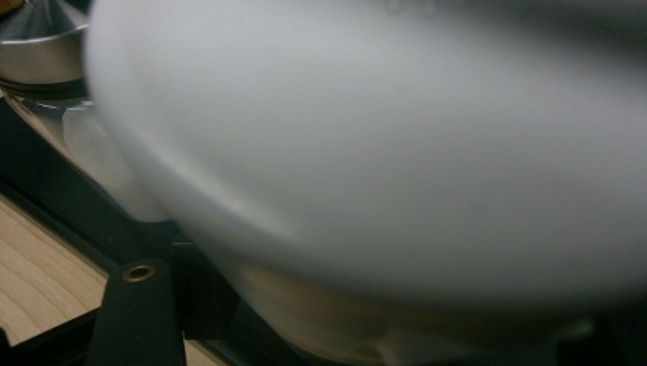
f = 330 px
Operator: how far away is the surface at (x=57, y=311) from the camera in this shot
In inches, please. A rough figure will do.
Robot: 5
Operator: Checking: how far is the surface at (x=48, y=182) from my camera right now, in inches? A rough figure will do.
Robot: 6
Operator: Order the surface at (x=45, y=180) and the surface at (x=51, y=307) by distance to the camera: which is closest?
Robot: surface at (x=51, y=307)
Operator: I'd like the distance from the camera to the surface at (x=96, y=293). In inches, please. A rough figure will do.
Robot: 5
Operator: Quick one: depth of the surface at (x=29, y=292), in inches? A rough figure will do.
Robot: 5
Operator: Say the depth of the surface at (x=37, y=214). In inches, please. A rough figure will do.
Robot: 5
